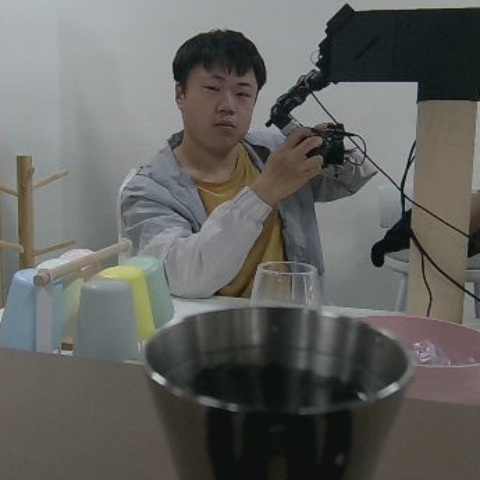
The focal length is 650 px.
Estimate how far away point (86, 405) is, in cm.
53.9
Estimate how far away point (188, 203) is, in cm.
137.2
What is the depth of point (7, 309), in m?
0.743
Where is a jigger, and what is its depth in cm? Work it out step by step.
Position in the image: (277, 450)
Edge pixels: (164, 432), (387, 432)
Span in pixels = 387 - 164 = 223 px
Real span: about 4.4 cm
Distance from the camera = focal length * real span / span in pixels = 650 * 4.4 / 223 = 12.8 cm
